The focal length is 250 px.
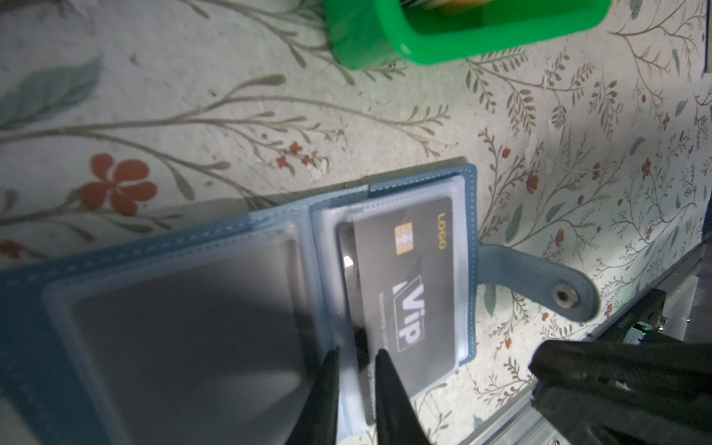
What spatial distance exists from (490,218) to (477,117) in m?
0.051

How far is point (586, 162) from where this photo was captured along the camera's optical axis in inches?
6.94

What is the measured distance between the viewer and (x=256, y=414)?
0.277ft

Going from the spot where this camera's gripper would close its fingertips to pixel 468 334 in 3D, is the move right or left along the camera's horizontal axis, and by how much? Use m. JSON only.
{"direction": "right", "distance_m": 0.061}

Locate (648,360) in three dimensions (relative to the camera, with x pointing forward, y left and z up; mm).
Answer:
(85, -100, -44)

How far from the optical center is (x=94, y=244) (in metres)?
0.065

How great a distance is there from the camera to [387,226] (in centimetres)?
9.5

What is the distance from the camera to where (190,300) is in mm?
71

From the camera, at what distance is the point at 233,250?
2.92 inches

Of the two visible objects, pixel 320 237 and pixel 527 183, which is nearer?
pixel 320 237

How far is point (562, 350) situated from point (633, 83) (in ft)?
0.701

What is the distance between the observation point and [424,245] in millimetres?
105

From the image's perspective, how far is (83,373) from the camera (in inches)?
2.44

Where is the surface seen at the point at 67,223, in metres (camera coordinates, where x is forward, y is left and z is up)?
(0.062, 0.072, 0.000)

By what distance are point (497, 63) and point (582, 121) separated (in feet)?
0.305

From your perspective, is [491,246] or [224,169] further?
[491,246]

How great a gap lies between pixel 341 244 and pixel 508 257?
8.7cm

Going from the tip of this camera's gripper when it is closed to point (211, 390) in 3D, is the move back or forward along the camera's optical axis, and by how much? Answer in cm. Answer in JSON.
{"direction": "back", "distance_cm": 1.8}

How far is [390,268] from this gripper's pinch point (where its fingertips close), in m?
0.037

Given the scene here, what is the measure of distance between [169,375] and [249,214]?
48 mm

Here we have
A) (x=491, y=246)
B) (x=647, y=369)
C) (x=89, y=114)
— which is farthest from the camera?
(x=491, y=246)

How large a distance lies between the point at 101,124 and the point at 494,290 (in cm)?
18.3

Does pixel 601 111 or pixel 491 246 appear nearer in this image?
pixel 491 246

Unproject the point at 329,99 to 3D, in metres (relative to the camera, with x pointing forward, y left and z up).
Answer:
(0.086, 0.009, 0.040)

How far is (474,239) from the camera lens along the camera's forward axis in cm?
12.4

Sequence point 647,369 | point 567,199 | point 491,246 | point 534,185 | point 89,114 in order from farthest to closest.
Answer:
point 567,199 → point 534,185 → point 491,246 → point 647,369 → point 89,114

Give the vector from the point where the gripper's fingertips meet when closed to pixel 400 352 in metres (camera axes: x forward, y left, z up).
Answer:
(0.015, -0.020, -0.002)
